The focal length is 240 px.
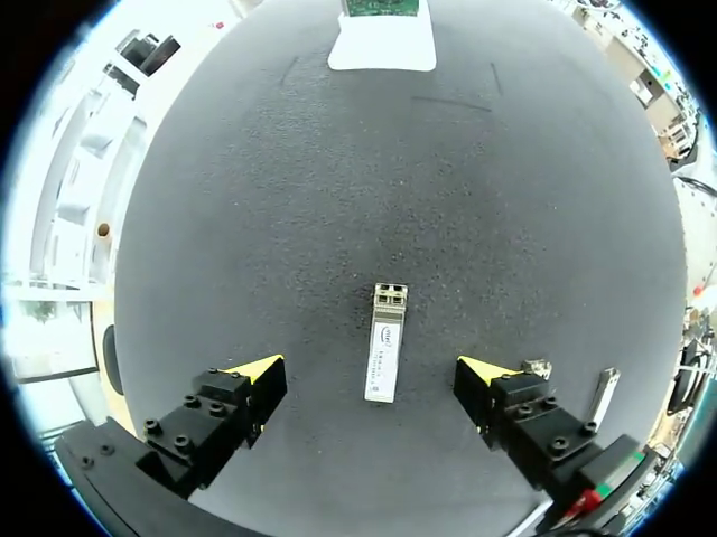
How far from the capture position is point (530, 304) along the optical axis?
0.104 meters

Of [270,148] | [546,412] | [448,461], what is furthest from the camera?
[270,148]

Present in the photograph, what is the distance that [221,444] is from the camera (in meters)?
0.044

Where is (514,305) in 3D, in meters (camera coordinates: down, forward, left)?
(0.017, 0.105, -0.075)

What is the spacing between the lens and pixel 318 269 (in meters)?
0.116

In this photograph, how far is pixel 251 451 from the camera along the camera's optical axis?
0.112m

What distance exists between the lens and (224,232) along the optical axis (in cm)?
12.4

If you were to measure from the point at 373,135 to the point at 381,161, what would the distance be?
0.063ft

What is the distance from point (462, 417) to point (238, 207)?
178 millimetres

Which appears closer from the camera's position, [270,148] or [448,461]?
[448,461]

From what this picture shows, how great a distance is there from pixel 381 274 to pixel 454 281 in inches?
1.41

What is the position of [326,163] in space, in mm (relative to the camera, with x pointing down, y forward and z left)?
(-62, 120, 24)

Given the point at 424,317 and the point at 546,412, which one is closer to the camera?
the point at 546,412

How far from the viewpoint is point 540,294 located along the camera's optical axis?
103 mm

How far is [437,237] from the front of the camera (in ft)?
0.366

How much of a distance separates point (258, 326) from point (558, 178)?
0.669ft

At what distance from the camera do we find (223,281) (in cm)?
12.2

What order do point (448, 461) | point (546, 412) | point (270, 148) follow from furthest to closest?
point (270, 148), point (448, 461), point (546, 412)

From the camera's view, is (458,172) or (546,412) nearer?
(546,412)

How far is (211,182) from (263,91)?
0.087 metres

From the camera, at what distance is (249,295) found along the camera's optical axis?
119mm

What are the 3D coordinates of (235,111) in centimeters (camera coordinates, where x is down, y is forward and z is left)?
(-13.1, 13.4, 10.8)

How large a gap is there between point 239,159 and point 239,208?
0.039 m
